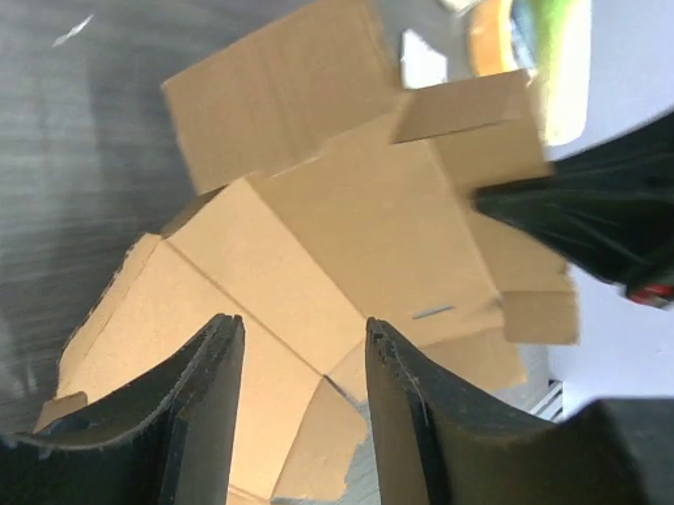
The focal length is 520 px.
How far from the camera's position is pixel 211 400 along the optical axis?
103mm

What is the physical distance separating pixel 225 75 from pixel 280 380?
198mm

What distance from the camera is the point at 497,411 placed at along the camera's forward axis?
7.9 cm

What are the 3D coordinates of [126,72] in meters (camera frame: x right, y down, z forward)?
(-0.106, -0.090, 0.255)

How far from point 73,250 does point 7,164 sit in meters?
0.046

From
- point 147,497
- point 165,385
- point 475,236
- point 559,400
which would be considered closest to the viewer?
point 147,497

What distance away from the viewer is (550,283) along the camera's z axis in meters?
0.308

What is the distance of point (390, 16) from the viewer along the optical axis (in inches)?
17.40

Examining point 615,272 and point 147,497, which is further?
point 615,272

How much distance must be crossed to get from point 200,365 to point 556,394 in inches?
32.17

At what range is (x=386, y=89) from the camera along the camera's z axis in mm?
184

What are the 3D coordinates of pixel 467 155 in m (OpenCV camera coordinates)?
(0.061, -0.046, 0.246)

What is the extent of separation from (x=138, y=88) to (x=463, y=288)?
22.4 centimetres

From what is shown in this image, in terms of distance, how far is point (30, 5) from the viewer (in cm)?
21.9

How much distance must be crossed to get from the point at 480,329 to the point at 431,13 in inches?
12.19

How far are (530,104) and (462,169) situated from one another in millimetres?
48

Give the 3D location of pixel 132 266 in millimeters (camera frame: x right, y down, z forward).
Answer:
(-97, 7, 240)

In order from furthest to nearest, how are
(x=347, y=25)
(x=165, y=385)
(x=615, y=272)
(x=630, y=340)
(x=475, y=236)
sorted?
(x=630, y=340) > (x=475, y=236) > (x=615, y=272) > (x=347, y=25) > (x=165, y=385)

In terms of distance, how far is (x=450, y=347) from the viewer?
1.248 feet

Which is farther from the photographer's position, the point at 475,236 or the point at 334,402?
the point at 334,402

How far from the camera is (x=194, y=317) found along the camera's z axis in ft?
0.874

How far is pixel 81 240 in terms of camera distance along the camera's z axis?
0.236 m

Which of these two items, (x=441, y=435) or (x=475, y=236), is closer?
(x=441, y=435)
